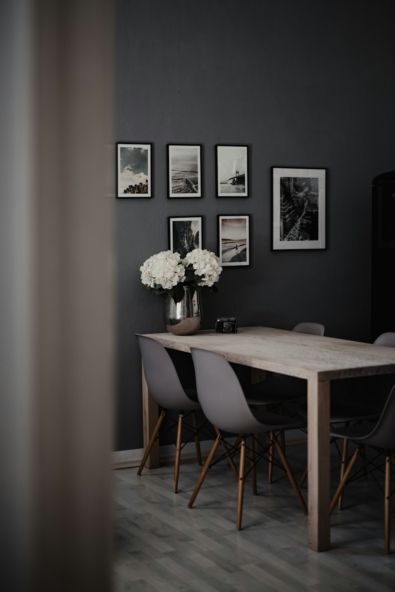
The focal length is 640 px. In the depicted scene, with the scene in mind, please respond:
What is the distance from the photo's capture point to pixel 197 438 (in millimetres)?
4145

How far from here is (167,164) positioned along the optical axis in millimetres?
4301

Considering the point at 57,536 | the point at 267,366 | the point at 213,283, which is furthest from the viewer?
the point at 213,283

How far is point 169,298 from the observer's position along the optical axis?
4023 mm

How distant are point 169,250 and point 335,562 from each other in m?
2.28

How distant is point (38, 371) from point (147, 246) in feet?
12.3

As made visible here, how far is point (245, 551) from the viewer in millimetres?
2816

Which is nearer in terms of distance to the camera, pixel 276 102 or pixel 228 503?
pixel 228 503

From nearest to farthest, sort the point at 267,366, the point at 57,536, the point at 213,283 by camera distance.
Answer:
1. the point at 57,536
2. the point at 267,366
3. the point at 213,283

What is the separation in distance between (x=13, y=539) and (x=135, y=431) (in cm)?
379

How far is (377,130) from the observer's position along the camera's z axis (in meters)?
4.97

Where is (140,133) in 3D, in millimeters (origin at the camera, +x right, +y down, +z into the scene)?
(-381, -1080, 4219)

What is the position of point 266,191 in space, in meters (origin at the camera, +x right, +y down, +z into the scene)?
(0.50, -0.76, 4.61)

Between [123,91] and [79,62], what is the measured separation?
151 inches

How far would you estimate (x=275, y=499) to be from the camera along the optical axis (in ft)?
11.5

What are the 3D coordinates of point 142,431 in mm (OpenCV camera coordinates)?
(-376, 916, 4312)

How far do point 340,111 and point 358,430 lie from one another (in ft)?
8.97

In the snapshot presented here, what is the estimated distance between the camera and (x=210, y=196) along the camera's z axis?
4434mm

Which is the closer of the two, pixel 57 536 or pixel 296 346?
pixel 57 536

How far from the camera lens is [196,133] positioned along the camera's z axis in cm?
438

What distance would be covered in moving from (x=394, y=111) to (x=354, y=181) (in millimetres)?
679

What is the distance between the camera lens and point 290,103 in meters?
4.66

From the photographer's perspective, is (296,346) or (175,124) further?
(175,124)
